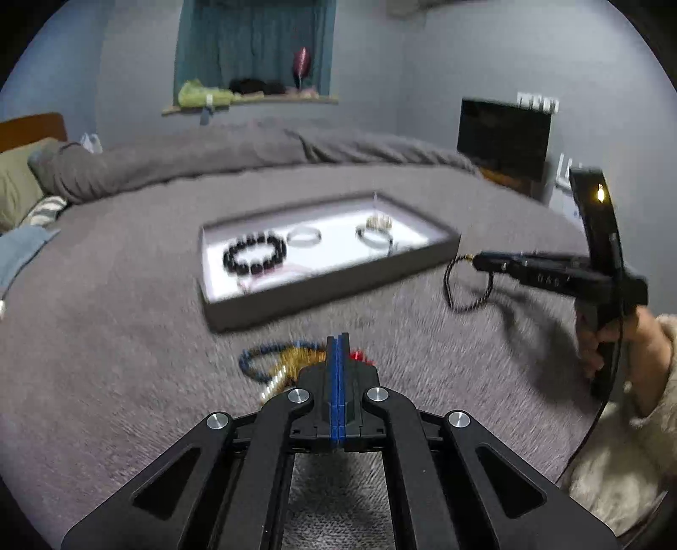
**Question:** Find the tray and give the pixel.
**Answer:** (338, 291)

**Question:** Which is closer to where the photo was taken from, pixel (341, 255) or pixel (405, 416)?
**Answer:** pixel (405, 416)

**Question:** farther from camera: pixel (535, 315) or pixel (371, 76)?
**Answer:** pixel (371, 76)

